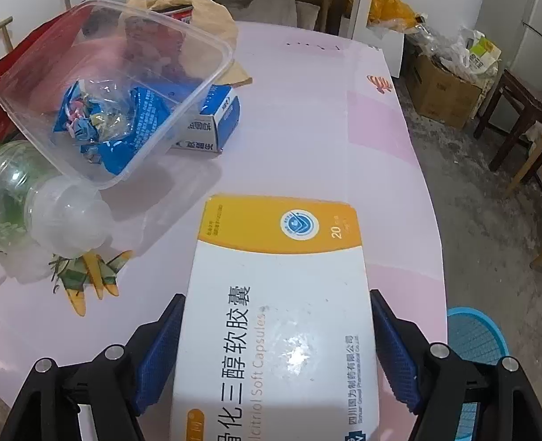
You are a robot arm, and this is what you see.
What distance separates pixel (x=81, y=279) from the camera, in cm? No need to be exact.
~13cm

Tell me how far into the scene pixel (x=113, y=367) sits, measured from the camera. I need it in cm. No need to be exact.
~7cm

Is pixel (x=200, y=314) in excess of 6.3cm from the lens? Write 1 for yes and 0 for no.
1

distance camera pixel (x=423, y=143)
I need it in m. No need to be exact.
~1.04m

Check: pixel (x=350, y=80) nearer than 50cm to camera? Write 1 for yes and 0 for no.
1

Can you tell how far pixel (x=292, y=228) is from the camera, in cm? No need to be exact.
~13cm

